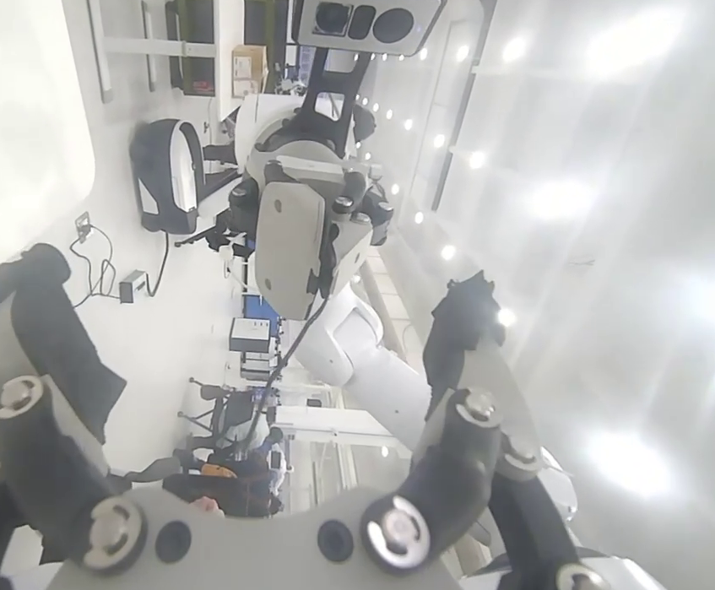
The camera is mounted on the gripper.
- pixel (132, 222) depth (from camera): 194 centimeters
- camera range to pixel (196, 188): 213 centimeters
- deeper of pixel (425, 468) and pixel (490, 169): pixel (490, 169)
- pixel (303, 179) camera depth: 19 centimeters
